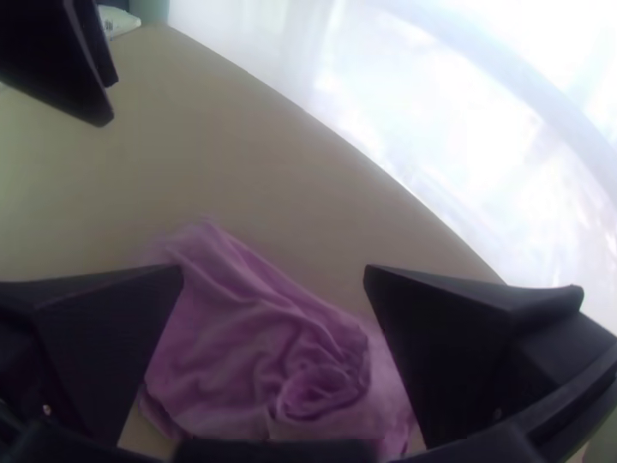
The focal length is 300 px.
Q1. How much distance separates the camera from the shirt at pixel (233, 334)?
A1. The depth is 21.3 cm.

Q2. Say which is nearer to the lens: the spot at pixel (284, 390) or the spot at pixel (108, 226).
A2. The closer one is the spot at pixel (284, 390).

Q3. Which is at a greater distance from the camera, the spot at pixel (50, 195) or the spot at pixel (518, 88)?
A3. The spot at pixel (518, 88) is further away.

